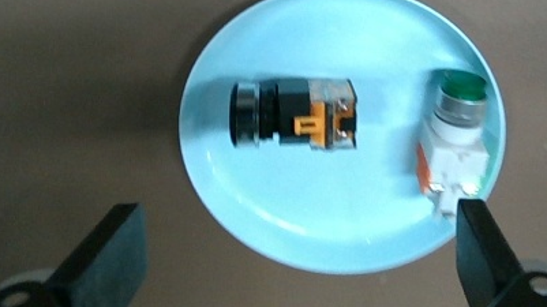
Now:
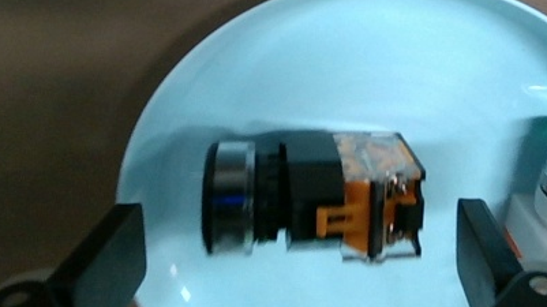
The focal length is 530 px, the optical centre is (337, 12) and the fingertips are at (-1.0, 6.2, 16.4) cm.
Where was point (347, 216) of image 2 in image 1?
[312, 123]
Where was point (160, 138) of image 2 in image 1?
[204, 81]
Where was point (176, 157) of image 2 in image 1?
[214, 92]
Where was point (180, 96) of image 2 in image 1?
[216, 56]
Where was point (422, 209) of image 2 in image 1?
[355, 120]
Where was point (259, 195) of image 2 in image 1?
[262, 112]
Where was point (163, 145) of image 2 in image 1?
[205, 85]
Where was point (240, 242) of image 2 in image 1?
[252, 138]
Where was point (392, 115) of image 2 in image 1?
[345, 67]
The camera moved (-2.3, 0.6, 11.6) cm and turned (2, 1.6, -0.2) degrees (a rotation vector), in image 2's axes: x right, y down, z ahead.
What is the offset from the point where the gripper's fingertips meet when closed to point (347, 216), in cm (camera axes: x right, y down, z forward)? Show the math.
Same point in image 1: (312, 123)
Lens distortion: small
Corrected for the turn = (312, 123) rotated by (-2, -1.6, 0.2) degrees = (296, 143)
Disparity in y = 143 − 216 = -73 px
Pixels from centre = 143 − 12 = 131 px
Depth = (focal length × move down − pixels from centre × move ahead) / disparity = (530 × 0.6 − 131 × 11.6) / (-73) = (318 − 1519.6) / (-73) = -1201.6 / (-73) = 16.5 cm
Right of the camera = (x − centre x) × depth / focal length = (347 − 337) × 16.5 / 530 = 0.3 cm
Down from the camera = (y − centre y) × depth / focal length = (216 − 12) × 16.5 / 530 = 6.4 cm
Offset = (right, down, depth) − fingertips = (0.3, 6.4, 16.5) − (-1.0, 6.2, 16.4) = (1.3, 0.2, 0.1) cm
Between the fingers? yes
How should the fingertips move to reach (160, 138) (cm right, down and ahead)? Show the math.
Same point in image 1: (204, 81)
Lens distortion: small
Corrected for the turn = (204, 81) rotated by (-2, -1.6, 0.2) degrees = (187, 100)
Disparity in y = 100 − 138 = -38 px
Pixels from centre = 100 − 12 = 88 px
Depth = (focal length × move down − pixels from centre × move ahead) / disparity = (530 × 0.6 − 88 × 11.6) / (-38) = (318 − 1020.8) / (-38) = -702.8 / (-38) = 18.5 cm
Right of the camera = (x − centre x) × depth / focal length = (160 − 337) × 18.5 / 530 = -6.2 cm
Down from the camera = (y − centre y) × depth / focal length = (138 − 12) × 18.5 / 530 = 4.4 cm
Offset = (right, down, depth) − fingertips = (-6.2, 4.4, 18.5) − (-1.0, 6.2, 16.4) = (-5.2, -1.8, 2.1) cm
Between the fingers? no
